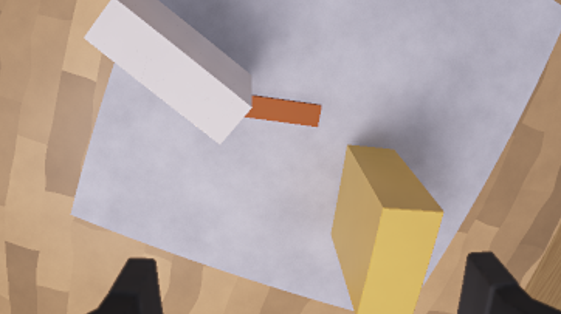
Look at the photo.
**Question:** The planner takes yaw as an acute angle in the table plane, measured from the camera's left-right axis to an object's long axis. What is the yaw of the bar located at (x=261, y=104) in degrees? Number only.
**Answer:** 9

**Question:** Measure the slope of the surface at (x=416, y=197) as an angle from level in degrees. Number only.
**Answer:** 90

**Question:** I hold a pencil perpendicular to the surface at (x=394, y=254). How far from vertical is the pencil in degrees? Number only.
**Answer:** 0

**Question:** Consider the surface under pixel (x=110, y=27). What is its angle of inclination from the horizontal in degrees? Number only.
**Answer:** 0

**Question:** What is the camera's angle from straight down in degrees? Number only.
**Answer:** 21

